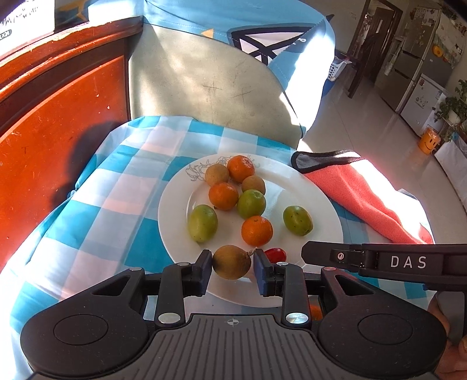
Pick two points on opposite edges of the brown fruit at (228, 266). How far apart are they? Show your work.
True size ≈ 2.4 cm
Endpoints: (222, 278), (239, 247)
Size in pixels = √((239 - 222)² + (278 - 247)²) = 35 px
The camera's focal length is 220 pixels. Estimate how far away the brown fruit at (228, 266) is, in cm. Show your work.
Distance from the camera = focal length × true size / size in pixels = 220 × 2.4 / 35 = 15.1 cm
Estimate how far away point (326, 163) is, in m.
0.281
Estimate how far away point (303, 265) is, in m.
0.203
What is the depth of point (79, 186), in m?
0.229
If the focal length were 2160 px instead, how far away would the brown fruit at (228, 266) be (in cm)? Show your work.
Distance from the camera = focal length × true size / size in pixels = 2160 × 2.4 / 35 = 148.1 cm
